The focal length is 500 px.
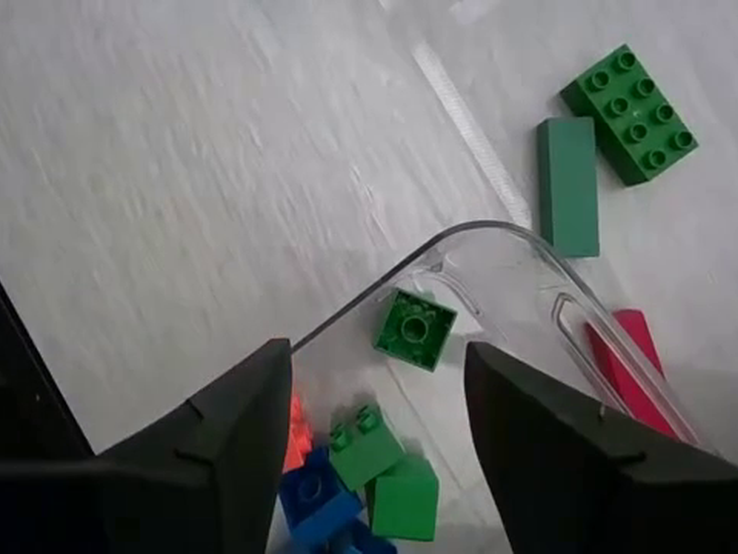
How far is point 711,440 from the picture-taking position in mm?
278

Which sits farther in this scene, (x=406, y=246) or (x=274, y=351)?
(x=406, y=246)

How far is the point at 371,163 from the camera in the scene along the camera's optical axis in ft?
0.881

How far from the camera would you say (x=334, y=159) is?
0.877 ft

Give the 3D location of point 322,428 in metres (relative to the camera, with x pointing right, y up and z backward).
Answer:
(-0.025, -0.081, -0.266)

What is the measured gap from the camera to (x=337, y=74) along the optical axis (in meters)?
0.267

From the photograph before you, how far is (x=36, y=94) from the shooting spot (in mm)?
258

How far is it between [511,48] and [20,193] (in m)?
0.276

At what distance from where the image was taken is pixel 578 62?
275 millimetres

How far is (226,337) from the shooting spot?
26.3 centimetres

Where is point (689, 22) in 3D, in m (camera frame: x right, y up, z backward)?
(0.172, 0.137, -0.278)

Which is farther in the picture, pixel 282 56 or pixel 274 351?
pixel 282 56

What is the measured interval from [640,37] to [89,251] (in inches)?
12.53

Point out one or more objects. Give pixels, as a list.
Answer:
- clear tub (491, 236)

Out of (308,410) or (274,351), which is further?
(308,410)

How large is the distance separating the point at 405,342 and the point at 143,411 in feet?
0.475

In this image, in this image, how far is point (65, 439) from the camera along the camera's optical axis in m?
0.257

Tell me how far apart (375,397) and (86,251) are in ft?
0.572
